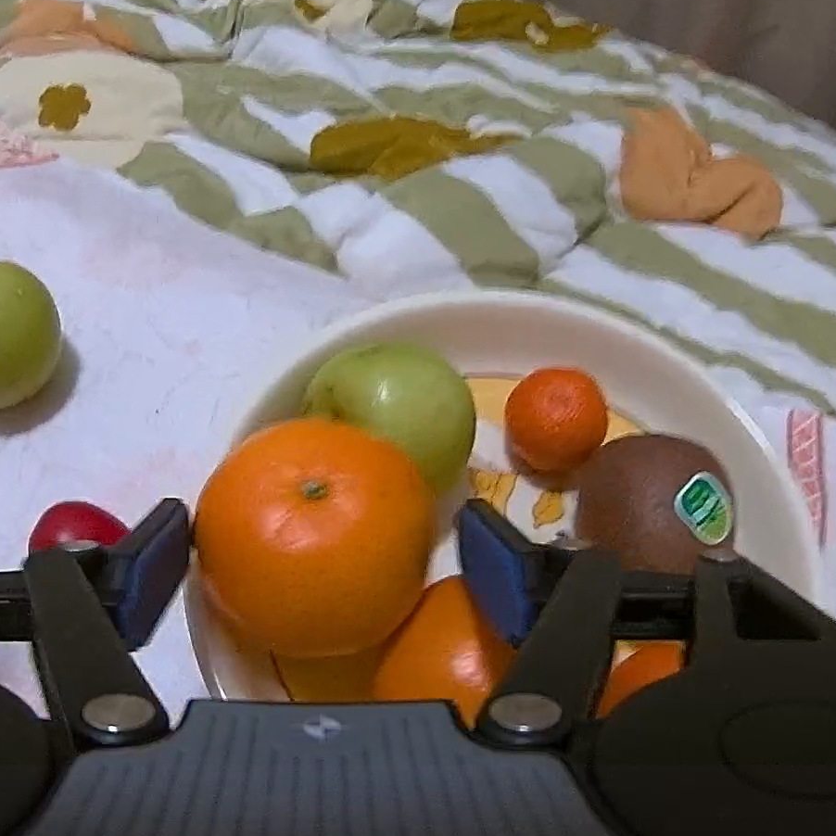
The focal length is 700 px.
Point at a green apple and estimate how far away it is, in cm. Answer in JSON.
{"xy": [404, 395], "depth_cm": 19.3}
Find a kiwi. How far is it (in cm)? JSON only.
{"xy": [631, 483], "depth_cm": 18.8}
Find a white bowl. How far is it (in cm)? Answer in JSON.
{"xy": [492, 333], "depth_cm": 25.1}
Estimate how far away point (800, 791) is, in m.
0.038
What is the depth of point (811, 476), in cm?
23.6
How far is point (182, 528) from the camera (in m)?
0.131
